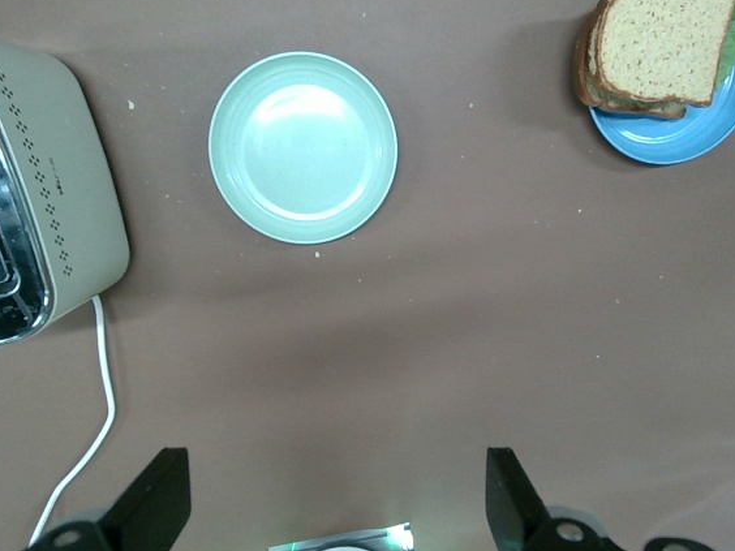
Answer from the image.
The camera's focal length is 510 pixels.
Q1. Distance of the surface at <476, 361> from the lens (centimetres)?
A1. 63.6 centimetres

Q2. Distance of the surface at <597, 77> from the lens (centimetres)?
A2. 49.3 centimetres

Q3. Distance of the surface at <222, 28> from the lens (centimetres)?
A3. 51.8 centimetres

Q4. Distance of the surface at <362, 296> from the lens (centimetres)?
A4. 60.3 centimetres

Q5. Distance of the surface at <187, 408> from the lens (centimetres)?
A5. 62.6 centimetres

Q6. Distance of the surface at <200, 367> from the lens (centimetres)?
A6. 61.3 centimetres

